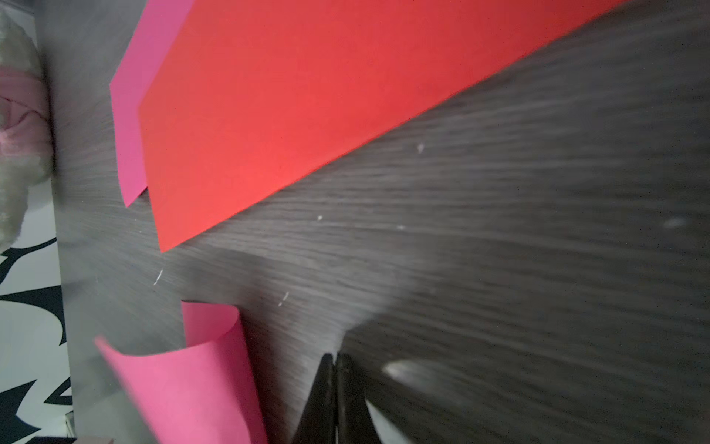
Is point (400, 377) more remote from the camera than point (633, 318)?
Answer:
Yes
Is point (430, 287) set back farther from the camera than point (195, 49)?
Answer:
No
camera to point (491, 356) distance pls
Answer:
6.7 cm
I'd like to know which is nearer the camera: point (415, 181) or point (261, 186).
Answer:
Point (415, 181)
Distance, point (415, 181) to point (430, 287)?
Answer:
3.0 cm
